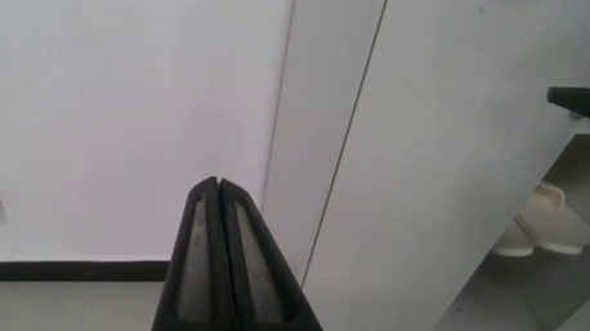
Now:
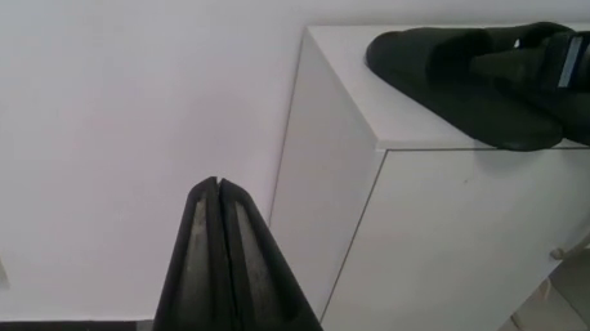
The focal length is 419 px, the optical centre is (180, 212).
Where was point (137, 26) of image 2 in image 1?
out of view
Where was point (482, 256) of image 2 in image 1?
[489, 109]
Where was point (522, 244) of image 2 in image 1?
[531, 91]
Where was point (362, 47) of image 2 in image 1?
out of view
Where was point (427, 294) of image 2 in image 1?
[432, 161]
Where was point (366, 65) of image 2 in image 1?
out of view
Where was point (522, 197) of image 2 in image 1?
[530, 22]
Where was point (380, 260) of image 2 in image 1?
[382, 110]
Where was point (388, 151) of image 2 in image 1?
out of view
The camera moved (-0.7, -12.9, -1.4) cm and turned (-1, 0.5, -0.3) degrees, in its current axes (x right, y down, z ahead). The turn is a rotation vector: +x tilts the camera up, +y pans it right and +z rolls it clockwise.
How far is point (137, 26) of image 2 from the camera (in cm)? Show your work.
Same point in image 1: out of view, so can't triangulate
Depth by eye ≈ 44.6 cm
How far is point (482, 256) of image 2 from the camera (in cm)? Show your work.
Same point in image 1: (489, 109)
Lens distortion: too large to triangulate
Depth by eye ≈ 35.4 cm
